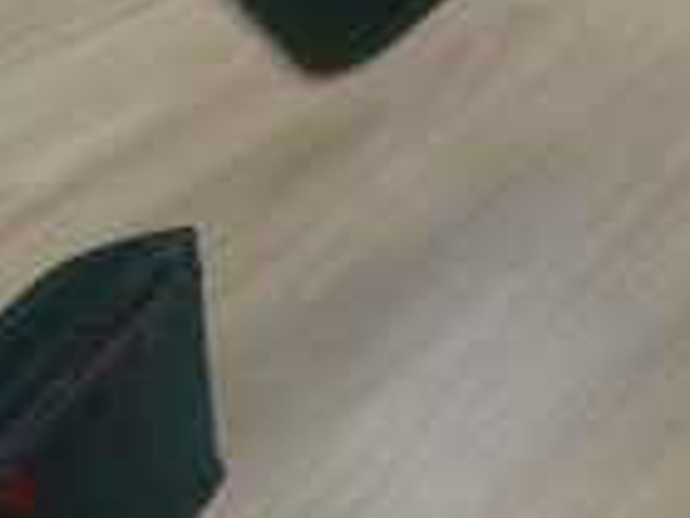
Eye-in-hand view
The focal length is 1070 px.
[request] Compute the depth of point 120,130 in camera coordinates. Answer in cm.
[reply] approx. 40.8 cm
[request] At what distance from the camera does point 362,495 appear (cm)?
[reply] approx. 30.4 cm
[request] I want to know how far point 441,387 is from the camera. Answer in cm.
[reply] approx. 32.7 cm
[request] Depth-wise, point 564,199 or point 475,32: which comes first?
[reply] point 564,199
[request] Compute the norm of the vector from point 441,387 to point 362,495. Answer in cm.
[reply] approx. 4.3 cm
[request] dist point 564,199 to point 120,130 (cm)?
[reply] approx. 16.3 cm
[request] depth from camera for point 105,32
Answer in cm.
[reply] approx. 44.6 cm
